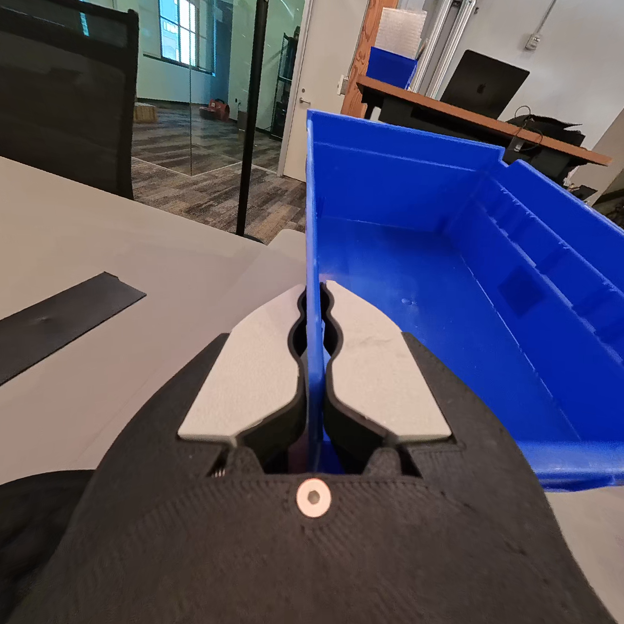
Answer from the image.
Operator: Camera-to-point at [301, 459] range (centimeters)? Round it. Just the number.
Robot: 20
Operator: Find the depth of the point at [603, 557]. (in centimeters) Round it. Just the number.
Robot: 21
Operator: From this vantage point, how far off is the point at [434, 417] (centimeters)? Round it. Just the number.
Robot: 7
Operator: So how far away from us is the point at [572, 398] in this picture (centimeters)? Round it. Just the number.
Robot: 19
